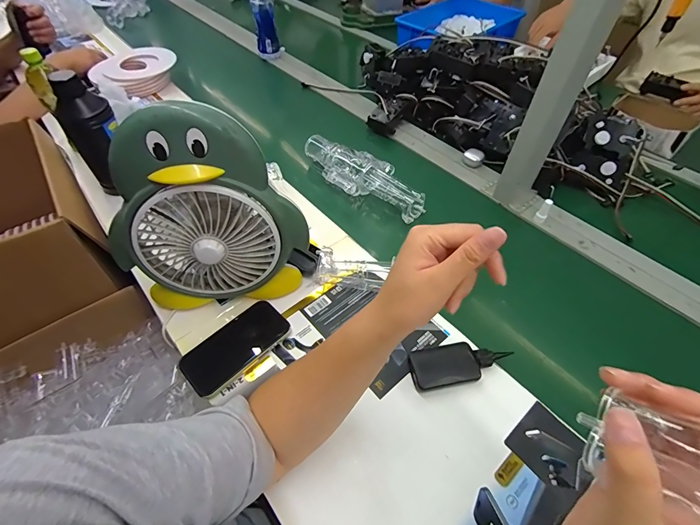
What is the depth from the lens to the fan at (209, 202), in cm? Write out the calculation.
Opposite edges: (202, 102), (202, 302)
Physical size parallel to the image plane ≈ 26.6 cm
Apparent size = 302 − 102 = 200 px
Focal length ≈ 360 px
Distance = focal length × physical size ÷ apparent size = 360 × 26.6 ÷ 200 = 47.9 cm
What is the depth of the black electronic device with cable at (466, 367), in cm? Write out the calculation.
Opposite edges: (410, 373), (512, 352)
Physical size parallel to the image plane ≈ 14.6 cm
Apparent size = √((512 − 410)² + (373 − 352)²) = 104 px
Distance = focal length × physical size ÷ apparent size = 360 × 14.6 ÷ 104 = 50.5 cm
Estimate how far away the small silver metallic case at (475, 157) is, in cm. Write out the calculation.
Opposite edges: (462, 157), (484, 157)
Physical size parallel to the image plane ≈ 5.1 cm
Apparent size = 484 − 462 = 22 px
Distance = focal length × physical size ÷ apparent size = 360 × 5.1 ÷ 22 = 83.5 cm
